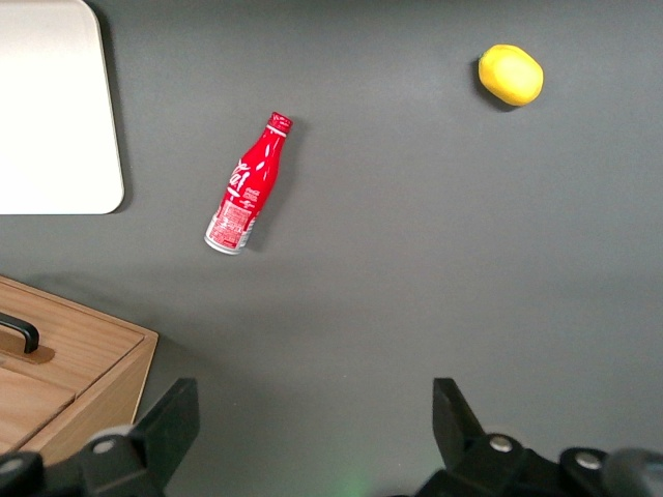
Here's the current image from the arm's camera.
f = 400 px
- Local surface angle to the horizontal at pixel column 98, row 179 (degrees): 1
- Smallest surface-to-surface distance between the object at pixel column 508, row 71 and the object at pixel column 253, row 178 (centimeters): 23.4
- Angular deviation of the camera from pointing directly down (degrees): 14
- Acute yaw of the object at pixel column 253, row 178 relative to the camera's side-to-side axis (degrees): 61
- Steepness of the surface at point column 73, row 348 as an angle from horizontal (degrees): 90
